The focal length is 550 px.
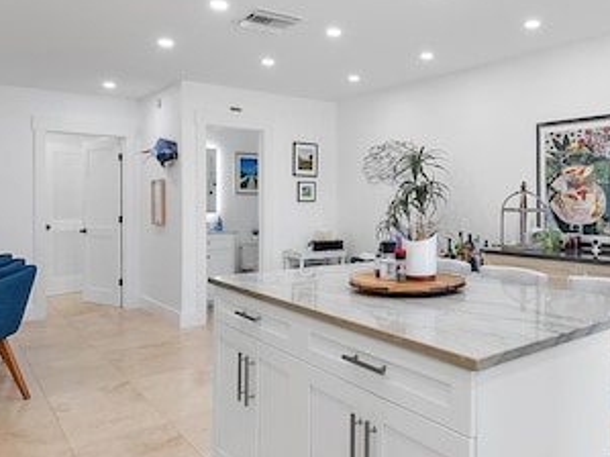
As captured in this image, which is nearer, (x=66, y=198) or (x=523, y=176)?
(x=523, y=176)

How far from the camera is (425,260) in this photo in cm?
225

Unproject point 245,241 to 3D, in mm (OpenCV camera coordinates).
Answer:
(-719, 171, 7893)

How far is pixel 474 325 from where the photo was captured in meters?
1.55

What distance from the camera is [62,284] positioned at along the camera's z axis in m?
8.38

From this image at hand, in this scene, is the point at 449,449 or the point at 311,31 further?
the point at 311,31

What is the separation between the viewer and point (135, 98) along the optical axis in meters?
7.18

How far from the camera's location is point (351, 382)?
5.52 feet

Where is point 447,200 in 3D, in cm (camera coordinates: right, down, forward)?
(139, -27, 513)

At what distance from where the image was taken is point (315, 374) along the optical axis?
1877 millimetres

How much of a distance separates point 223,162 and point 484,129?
14.1 feet

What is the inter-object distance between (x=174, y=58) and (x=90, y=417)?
2981mm

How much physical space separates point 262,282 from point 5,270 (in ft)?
9.68

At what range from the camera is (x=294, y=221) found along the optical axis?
6.62 m

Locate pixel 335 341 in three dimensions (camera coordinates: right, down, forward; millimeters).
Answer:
(112, 358, 1778)

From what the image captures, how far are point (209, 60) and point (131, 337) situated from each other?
2.70 metres

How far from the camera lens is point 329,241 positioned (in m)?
6.43

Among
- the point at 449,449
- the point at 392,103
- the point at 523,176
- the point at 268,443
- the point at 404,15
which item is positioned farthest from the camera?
the point at 392,103

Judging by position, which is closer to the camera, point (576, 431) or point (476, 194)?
point (576, 431)

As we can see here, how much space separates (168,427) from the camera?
11.3ft

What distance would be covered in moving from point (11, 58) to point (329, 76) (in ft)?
8.97

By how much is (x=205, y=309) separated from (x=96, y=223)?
2.28 metres

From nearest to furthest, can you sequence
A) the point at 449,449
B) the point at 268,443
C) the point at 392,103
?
the point at 449,449
the point at 268,443
the point at 392,103
